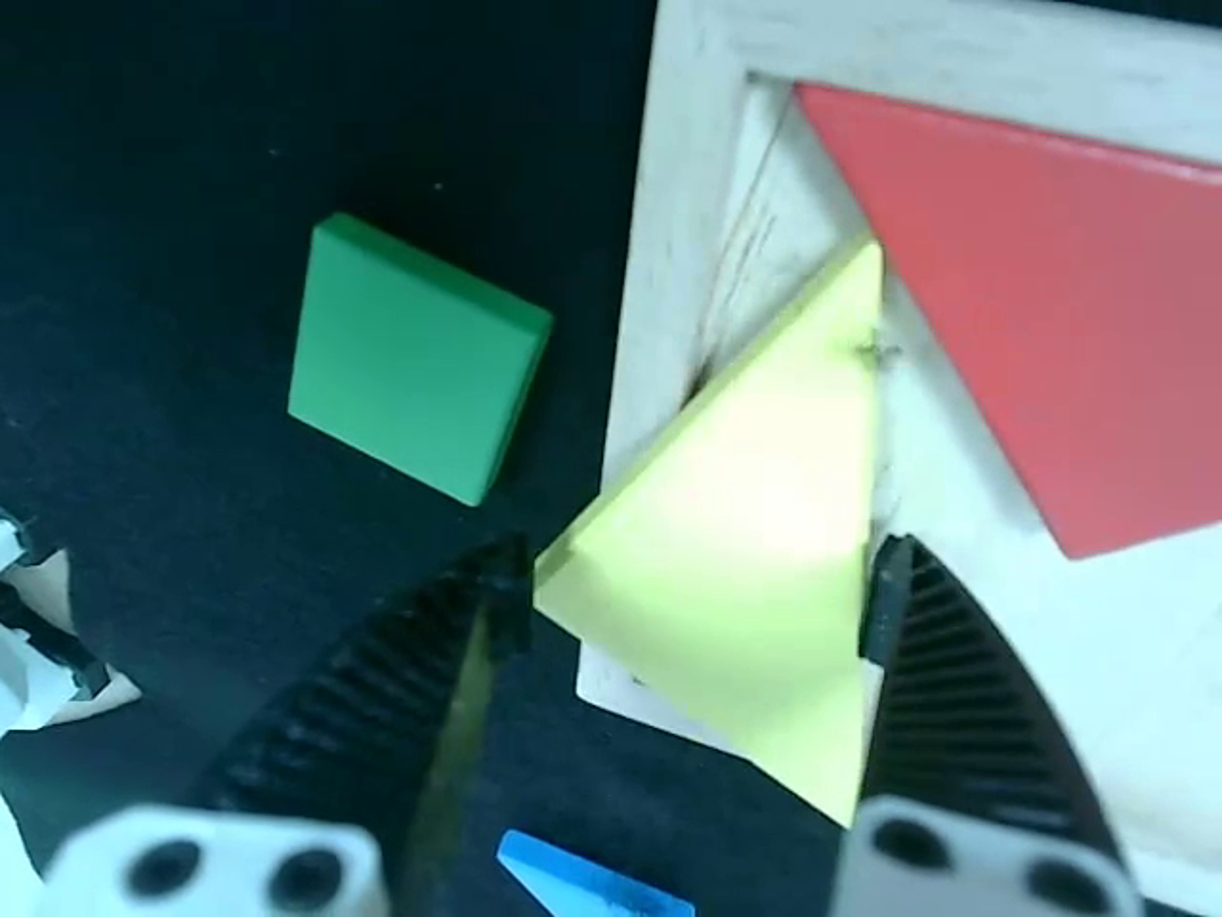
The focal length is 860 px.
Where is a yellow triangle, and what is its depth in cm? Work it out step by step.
Position in the image: (745, 537)
Edge pixels: (577, 520), (867, 532)
Size in pixels = √((867 - 577)² + (532 - 520)²) = 290 px
Physical size ≈ 4.4 cm
Depth = focal length · physical size / size in pixels = 860 · 4.4 / 290 = 13.0 cm
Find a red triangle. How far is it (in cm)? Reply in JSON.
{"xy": [1051, 325], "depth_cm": 10.2}
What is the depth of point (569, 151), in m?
0.114
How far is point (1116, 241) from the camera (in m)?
0.095
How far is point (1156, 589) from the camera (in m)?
0.123
